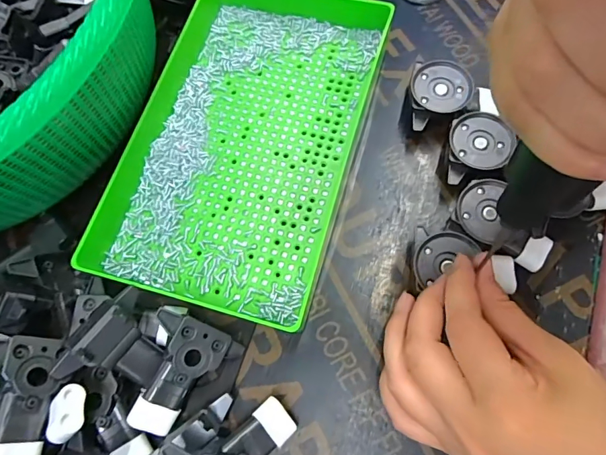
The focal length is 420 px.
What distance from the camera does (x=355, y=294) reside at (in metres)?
0.277

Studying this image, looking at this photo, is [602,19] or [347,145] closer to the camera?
[602,19]

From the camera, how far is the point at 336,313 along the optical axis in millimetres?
275

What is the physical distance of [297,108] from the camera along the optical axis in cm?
31.4

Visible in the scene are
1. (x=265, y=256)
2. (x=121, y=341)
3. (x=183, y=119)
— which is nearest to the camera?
(x=121, y=341)

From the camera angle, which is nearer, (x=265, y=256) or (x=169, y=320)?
(x=169, y=320)

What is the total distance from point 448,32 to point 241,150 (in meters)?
0.197

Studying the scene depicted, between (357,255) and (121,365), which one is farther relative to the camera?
(357,255)

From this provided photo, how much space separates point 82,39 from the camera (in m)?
0.214

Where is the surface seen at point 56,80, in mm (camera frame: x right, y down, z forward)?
(-118, -71, 207)

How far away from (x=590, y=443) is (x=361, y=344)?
0.128 metres

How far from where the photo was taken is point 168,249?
286mm

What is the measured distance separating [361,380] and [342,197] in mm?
125

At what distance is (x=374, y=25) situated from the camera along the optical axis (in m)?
0.319

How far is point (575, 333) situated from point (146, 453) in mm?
270

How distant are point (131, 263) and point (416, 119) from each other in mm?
221

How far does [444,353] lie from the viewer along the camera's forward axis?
19.4 cm

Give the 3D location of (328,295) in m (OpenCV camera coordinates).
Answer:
(0.018, 0.045, 0.279)

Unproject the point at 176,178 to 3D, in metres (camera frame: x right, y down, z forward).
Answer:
(-0.089, -0.035, 0.301)

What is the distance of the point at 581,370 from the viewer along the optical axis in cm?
18.8

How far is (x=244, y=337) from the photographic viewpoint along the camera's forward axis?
0.268 m

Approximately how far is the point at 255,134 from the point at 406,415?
211 mm

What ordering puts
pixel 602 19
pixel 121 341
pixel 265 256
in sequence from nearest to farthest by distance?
pixel 602 19 → pixel 121 341 → pixel 265 256
